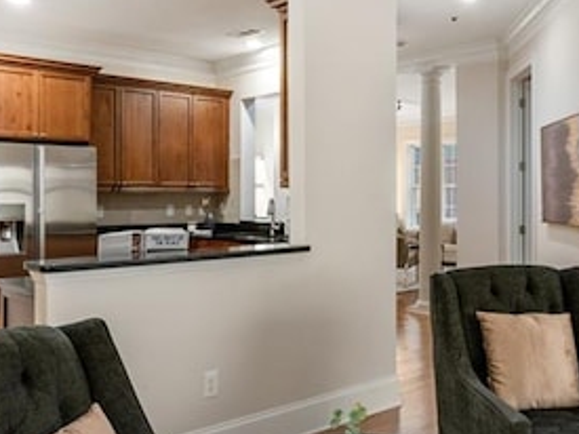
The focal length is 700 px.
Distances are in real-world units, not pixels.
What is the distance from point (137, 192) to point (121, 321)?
13.9 ft

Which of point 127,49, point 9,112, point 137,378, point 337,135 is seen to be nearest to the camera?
point 137,378

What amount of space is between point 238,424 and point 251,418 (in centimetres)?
8

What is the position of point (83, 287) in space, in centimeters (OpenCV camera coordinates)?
(-83, 29, 292)

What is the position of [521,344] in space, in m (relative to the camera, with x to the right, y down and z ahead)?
(0.89, 0.49, 2.61)

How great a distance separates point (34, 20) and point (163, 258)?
359cm

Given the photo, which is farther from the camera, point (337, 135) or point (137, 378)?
point (337, 135)

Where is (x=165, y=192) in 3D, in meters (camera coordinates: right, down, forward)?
(-1.26, -0.25, 7.33)

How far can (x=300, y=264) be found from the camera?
366cm

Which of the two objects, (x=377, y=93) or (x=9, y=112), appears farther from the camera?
(x=9, y=112)

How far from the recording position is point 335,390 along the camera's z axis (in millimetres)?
3831

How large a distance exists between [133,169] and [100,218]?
58 centimetres

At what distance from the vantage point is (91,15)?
576cm

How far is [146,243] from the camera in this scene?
193 inches

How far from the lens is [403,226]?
12.3 metres

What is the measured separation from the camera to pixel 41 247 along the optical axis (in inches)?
227

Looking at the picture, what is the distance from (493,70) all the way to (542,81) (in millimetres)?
1381

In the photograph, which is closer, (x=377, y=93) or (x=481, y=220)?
(x=377, y=93)

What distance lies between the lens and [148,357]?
3124 millimetres

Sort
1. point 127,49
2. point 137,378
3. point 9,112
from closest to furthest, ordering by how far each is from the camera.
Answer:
point 137,378 → point 9,112 → point 127,49

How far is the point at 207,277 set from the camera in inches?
130

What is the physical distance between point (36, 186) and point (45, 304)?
3174mm

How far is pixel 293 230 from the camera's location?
146 inches
